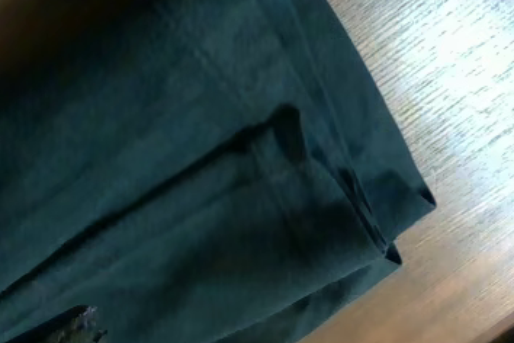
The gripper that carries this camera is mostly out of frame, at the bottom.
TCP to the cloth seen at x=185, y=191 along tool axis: 3 in.
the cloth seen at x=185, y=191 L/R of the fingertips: Left.
